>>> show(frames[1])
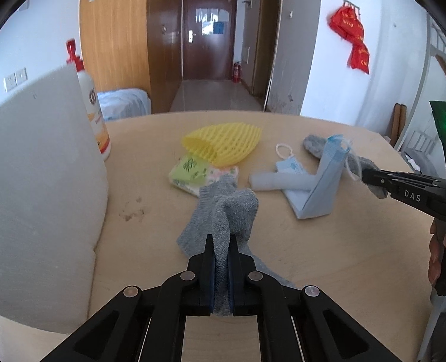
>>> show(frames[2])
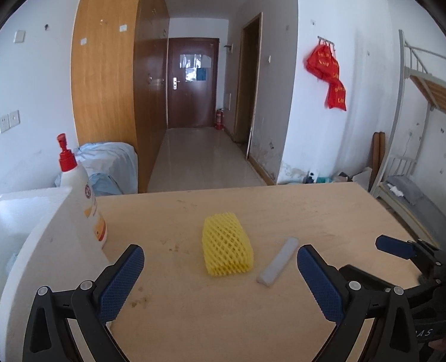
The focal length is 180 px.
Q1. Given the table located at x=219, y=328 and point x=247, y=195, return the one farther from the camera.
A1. point x=247, y=195

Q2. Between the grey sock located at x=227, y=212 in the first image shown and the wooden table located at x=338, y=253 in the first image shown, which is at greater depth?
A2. wooden table

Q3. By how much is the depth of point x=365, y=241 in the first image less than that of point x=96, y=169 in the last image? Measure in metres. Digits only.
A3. 0.816

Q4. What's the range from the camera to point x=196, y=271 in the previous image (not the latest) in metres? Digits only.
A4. 0.083

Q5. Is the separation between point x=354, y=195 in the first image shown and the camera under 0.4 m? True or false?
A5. True

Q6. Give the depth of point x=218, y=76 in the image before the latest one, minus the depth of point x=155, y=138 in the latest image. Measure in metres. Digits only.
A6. 1.169

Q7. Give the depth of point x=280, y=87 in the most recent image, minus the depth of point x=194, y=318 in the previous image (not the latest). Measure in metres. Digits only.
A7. 1.379

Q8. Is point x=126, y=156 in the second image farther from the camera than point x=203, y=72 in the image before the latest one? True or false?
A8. False

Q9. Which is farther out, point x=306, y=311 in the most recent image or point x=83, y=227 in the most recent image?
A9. point x=306, y=311 in the most recent image

